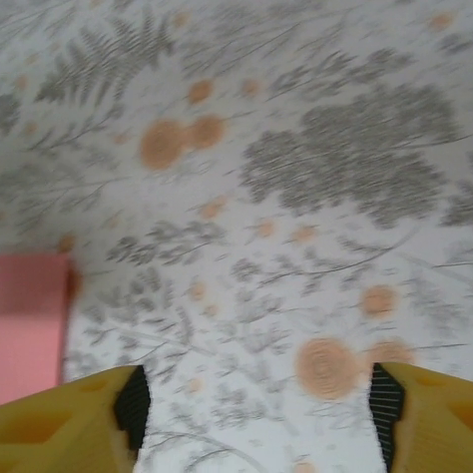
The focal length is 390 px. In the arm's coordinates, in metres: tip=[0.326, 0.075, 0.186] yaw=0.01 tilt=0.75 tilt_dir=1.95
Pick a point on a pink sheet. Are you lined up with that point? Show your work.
Pink sheet: at (11, 338)
Going straight down, the gripper lands at: (343, 348)
Gap right in the picture: about -0.268 m
Gap up in the picture: about 0.010 m
Picture right, in the arm's axes = (cos(yaw), sin(yaw)) = (cos(0.01), sin(0.01)) = (1.000, 0.010)
Picture up, in the arm's axes = (-sin(yaw), cos(yaw)) = (-0.010, 1.000)
Move = gap right * picture right + gap up * picture up = -0.268 * (1.000, 0.010) + 0.010 * (-0.010, 1.000) = (-0.268, 0.007) m
New position = tip + move = (0.326, 0.075) + (-0.268, 0.007) = (0.058, 0.082) m
Distance to move = sqrt((-0.268)^2 + 0.007^2) = 0.268 m
Lined up (within 0.02 m)? 0.268 >= 0.02, so no
